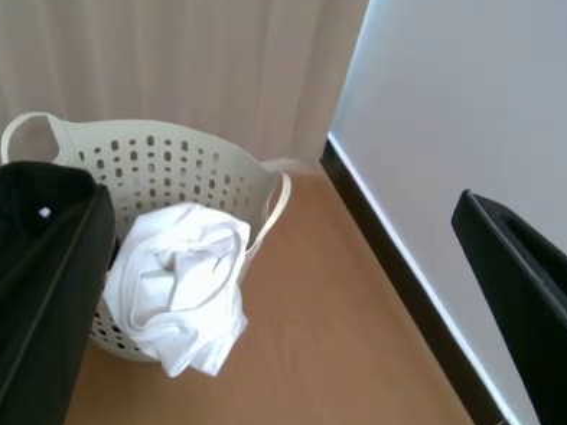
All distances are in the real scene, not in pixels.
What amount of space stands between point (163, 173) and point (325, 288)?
1.414 feet

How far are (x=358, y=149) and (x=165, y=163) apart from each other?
489 millimetres

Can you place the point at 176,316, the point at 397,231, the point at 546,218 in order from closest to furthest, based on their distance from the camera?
1. the point at 176,316
2. the point at 546,218
3. the point at 397,231

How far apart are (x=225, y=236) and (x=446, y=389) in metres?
0.577

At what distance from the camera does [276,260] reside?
1.078m

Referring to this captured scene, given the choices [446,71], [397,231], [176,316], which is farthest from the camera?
[397,231]

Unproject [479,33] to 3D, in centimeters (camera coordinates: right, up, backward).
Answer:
(31.4, 28.8, -78.0)

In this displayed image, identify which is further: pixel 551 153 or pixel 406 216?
pixel 406 216

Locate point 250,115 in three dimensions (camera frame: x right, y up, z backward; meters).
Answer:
(-0.084, 0.239, -1.164)

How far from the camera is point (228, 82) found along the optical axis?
42.11 inches

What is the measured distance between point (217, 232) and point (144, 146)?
340 millimetres

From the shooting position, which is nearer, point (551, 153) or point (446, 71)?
point (551, 153)

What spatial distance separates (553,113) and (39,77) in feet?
2.962

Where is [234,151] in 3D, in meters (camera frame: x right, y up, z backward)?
(-0.092, 0.113, -0.871)

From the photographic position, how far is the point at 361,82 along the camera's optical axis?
111.4 cm

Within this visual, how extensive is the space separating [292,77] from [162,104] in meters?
0.310

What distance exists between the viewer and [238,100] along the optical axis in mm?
1116

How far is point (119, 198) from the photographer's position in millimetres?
917

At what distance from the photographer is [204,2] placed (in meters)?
0.903

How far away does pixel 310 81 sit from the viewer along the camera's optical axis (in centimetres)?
114.6

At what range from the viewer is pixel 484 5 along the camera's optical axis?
0.764 m

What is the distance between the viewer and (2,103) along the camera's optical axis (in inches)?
35.09

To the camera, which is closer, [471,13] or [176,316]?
[176,316]
